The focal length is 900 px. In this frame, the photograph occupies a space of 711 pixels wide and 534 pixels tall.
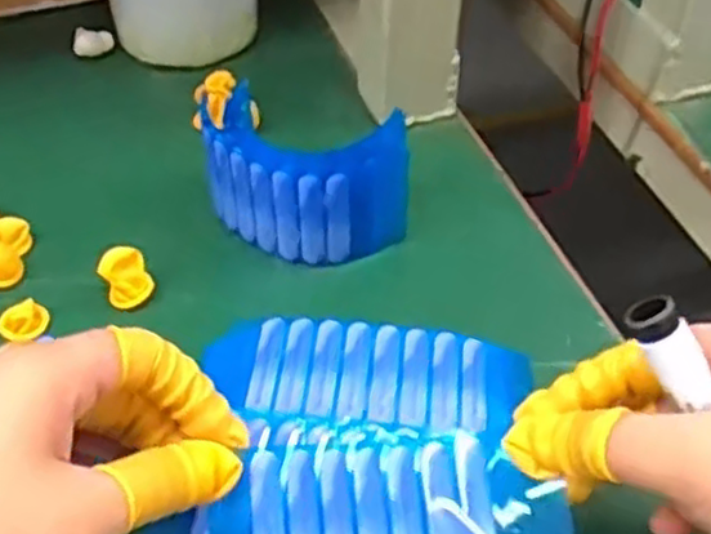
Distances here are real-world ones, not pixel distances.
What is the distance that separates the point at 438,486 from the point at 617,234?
0.33 meters

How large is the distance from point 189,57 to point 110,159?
0.08m

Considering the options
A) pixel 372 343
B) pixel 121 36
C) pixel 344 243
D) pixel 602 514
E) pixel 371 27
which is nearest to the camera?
pixel 602 514

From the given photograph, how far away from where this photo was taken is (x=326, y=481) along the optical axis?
0.968 feet

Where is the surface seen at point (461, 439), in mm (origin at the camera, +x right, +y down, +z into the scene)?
(37, 60, 314)

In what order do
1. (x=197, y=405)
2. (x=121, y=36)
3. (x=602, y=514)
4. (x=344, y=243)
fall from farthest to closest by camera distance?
(x=121, y=36), (x=344, y=243), (x=602, y=514), (x=197, y=405)

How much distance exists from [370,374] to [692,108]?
0.919 ft

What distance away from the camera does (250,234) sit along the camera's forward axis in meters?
0.42

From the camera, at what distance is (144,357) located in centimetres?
27.2

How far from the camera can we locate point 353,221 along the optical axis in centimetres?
40.0

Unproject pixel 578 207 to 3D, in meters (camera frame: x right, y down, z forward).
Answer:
(0.145, -0.039, 0.589)

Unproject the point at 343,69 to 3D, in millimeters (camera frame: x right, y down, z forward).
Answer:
(-7, -119, 544)

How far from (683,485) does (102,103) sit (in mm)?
408

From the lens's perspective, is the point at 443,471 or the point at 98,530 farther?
the point at 443,471

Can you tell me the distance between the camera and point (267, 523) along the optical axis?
283 millimetres

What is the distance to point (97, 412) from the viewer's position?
28.5 centimetres

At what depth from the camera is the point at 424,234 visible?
1.662 ft

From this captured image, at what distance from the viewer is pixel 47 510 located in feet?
0.76

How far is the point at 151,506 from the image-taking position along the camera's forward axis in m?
0.26

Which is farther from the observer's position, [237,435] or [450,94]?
[450,94]

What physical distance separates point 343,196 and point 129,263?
9.8 centimetres

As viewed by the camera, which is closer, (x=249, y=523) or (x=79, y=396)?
(x=79, y=396)

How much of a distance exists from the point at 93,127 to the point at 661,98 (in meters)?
0.33
